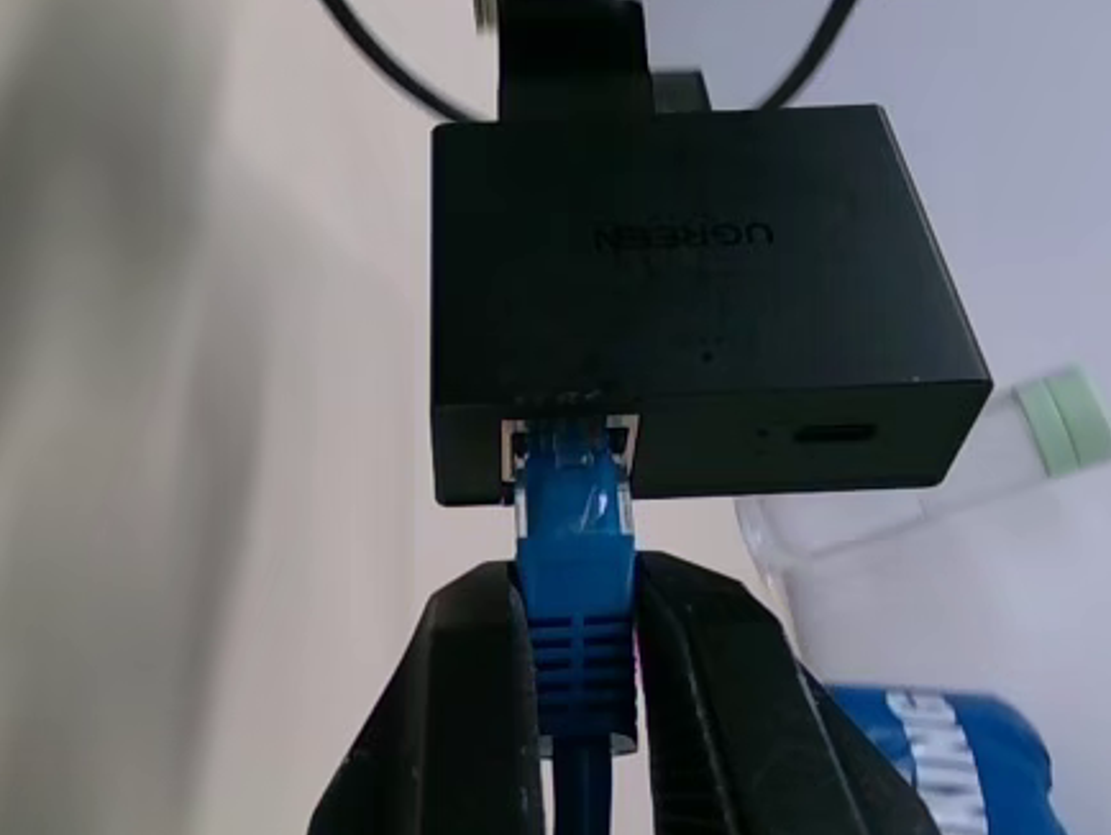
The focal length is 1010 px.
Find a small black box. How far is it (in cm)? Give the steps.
Position in the image: (728, 280)
Endpoints: (434, 317), (956, 293)
Span in pixels = √((956 − 434)² + (317 − 293)²) = 523 px
True span ≈ 6.0 cm
Depth = focal length × true span / span in pixels = 1010 × 6.0 / 523 = 11.6 cm
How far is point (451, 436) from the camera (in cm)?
11.2
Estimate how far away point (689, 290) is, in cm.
11.6
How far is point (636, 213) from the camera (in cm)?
12.4
